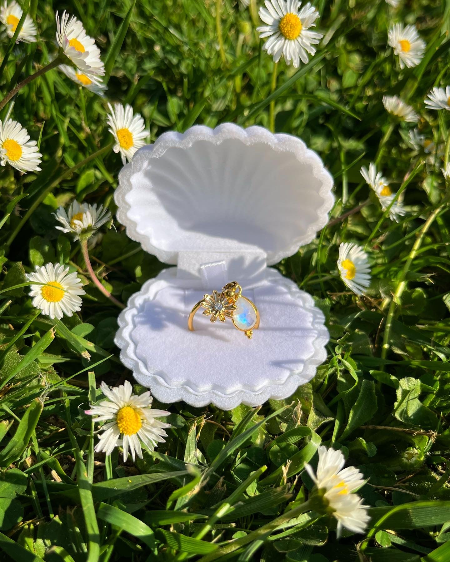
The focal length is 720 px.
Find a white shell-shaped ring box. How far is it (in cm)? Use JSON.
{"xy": [216, 247], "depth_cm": 21.3}
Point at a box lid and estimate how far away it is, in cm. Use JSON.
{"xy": [224, 194], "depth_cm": 21.0}
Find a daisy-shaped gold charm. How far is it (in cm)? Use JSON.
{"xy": [218, 306], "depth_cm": 20.3}
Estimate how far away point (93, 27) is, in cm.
24.9
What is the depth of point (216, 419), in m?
0.196
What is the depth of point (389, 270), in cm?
22.7
